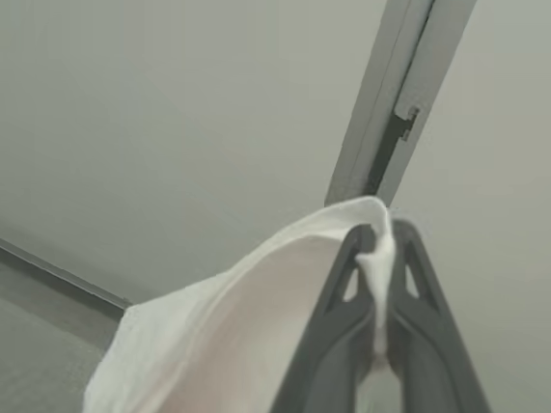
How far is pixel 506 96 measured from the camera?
14.69 inches

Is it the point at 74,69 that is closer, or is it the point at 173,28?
the point at 173,28

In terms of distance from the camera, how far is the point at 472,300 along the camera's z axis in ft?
1.52

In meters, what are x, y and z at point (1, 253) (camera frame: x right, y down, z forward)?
(-0.359, 0.062, 0.716)

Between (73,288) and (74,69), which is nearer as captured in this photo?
(74,69)

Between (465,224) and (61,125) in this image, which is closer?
(465,224)

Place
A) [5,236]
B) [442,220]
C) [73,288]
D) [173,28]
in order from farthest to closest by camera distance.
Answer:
[5,236] > [73,288] > [173,28] > [442,220]

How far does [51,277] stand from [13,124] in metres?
0.20

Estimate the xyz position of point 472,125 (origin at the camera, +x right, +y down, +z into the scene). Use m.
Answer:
(0.173, -0.072, 0.397)

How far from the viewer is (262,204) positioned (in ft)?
1.78

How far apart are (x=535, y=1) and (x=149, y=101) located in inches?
15.94

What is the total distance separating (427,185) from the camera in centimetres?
44.1

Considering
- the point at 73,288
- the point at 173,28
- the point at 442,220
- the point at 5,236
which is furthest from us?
the point at 5,236

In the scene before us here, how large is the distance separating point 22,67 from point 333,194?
0.41 metres

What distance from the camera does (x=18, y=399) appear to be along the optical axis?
0.945 ft

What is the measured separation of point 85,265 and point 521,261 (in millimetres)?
583

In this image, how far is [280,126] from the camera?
0.49 meters

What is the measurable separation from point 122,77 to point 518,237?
0.45 meters

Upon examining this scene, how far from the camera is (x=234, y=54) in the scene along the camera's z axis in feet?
1.59

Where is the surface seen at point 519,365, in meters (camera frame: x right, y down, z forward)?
(0.253, 0.167, 0.463)

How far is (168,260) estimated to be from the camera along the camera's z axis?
64.8cm

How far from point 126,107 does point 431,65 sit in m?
0.35

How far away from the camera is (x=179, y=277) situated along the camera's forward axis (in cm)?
65.2
